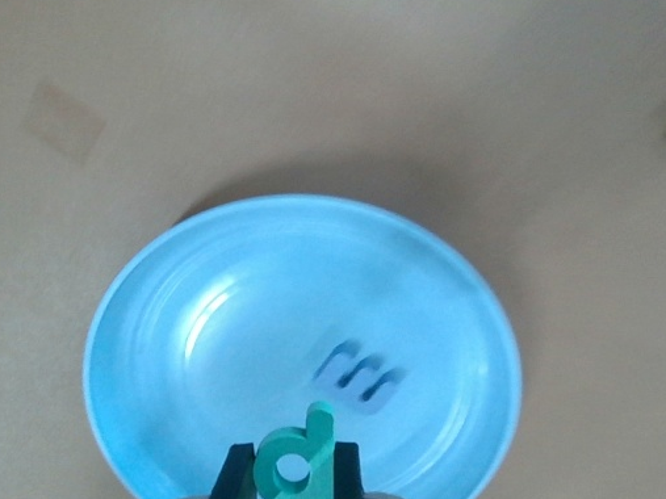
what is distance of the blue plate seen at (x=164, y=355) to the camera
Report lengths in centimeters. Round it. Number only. 24
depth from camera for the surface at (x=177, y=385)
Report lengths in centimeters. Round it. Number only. 25
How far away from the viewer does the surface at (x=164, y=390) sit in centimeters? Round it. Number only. 25
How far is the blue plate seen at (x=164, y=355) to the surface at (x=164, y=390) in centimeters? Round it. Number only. 2
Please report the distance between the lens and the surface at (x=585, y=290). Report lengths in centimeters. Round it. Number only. 24
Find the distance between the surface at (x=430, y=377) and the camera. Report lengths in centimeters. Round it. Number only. 24
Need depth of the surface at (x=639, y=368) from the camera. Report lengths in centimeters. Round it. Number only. 25
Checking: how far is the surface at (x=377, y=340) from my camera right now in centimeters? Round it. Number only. 24
